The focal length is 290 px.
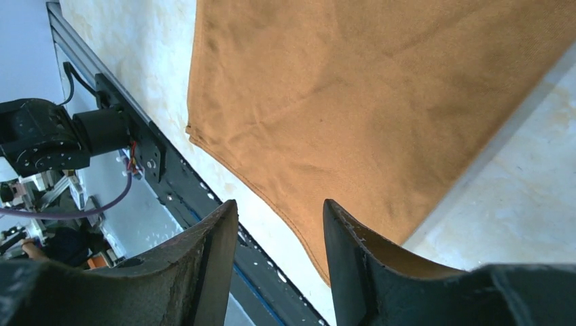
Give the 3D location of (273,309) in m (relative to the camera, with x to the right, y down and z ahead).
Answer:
(-0.017, 0.167, 0.339)

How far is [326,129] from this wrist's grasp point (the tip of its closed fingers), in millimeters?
81

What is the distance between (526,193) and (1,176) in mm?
488

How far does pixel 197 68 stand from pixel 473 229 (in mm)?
263

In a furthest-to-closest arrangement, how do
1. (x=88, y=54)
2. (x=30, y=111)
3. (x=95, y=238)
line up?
(x=95, y=238) → (x=88, y=54) → (x=30, y=111)

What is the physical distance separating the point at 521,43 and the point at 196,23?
0.24 m

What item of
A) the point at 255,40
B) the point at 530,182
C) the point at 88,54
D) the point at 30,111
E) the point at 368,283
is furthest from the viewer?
the point at 88,54

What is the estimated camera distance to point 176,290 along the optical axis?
62mm

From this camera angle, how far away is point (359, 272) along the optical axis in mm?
76

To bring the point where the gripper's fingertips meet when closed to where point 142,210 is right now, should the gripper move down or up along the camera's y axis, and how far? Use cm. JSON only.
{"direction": "down", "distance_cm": 6.3}

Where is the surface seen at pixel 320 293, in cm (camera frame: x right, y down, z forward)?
(3.0, 12.1, 27.6)

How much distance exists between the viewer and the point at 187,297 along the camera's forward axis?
6.9 cm

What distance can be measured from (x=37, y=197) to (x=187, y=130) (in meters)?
2.98

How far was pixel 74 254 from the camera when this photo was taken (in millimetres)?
2359

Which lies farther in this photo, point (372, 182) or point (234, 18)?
point (234, 18)

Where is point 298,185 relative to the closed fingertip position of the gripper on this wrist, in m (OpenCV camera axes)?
(0.012, -0.003, 0.096)

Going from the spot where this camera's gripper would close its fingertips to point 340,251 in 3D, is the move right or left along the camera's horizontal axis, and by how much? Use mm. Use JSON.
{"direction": "right", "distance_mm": 22}

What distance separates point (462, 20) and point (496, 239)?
115 mm

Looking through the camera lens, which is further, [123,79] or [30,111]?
[123,79]

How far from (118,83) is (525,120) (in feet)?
1.57

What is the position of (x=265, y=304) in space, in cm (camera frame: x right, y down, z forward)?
(-2.6, 16.4, 34.4)

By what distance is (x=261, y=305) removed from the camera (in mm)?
346

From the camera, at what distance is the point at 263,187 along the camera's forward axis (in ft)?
0.92

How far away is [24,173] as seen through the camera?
13.48 inches

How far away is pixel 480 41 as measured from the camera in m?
0.13

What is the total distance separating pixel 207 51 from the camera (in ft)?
0.88

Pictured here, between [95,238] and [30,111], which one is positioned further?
[95,238]
